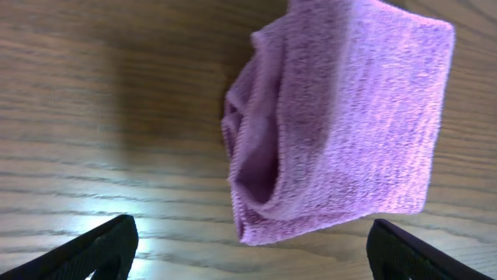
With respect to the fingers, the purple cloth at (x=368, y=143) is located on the right.
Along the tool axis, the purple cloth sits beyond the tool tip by 7 centimeters.
